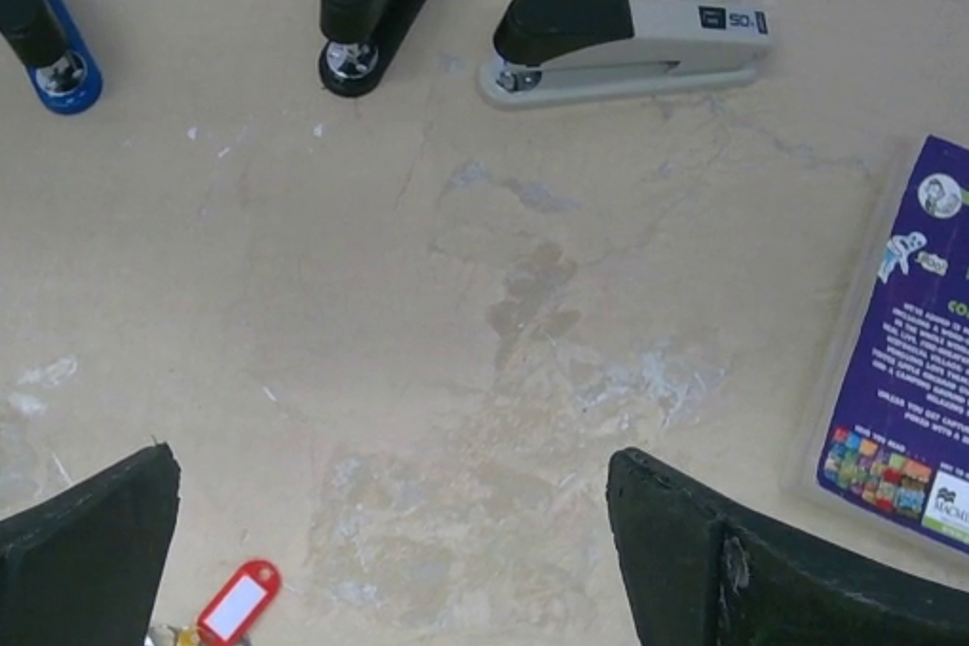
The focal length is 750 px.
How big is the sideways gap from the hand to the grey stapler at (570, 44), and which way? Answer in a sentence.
Taken left-right from the claw, the grey stapler at (570, 44) is located 9.4 centimeters to the right.
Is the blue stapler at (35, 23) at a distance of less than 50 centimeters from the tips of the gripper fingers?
Yes
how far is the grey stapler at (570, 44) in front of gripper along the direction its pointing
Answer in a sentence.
The gripper's remaining advance to be level with the grey stapler at (570, 44) is 28.5 centimeters.
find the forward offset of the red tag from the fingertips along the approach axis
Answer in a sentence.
The along-axis distance from the fingertips to the red tag works out to 7.3 centimeters.
